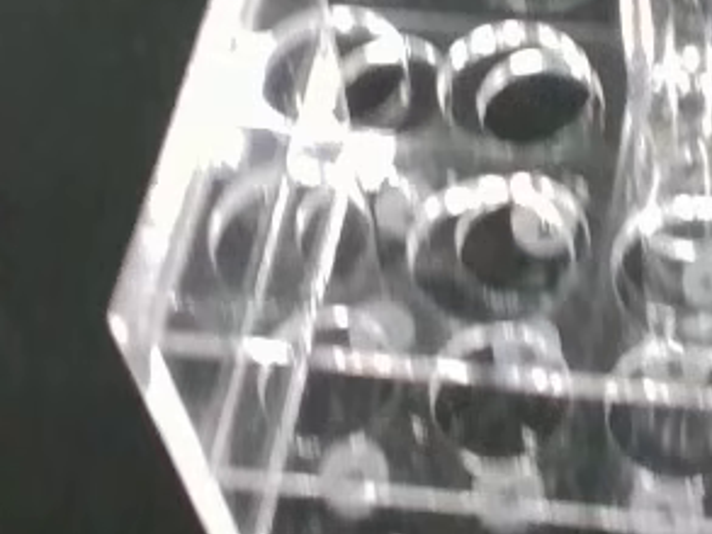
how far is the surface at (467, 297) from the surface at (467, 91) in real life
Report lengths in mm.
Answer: A straight line from the surface at (467, 91) to the surface at (467, 297) would be 43 mm long.
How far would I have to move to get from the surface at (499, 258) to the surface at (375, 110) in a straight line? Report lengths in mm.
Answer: The segment joining the surface at (499, 258) and the surface at (375, 110) has a length of 40 mm.
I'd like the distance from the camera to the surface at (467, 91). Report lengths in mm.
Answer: Relative to the camera, the surface at (467, 91) sits at a depth of 271 mm.
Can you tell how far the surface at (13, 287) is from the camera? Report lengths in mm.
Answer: Seen from the camera, the surface at (13, 287) lies at a depth of 266 mm.
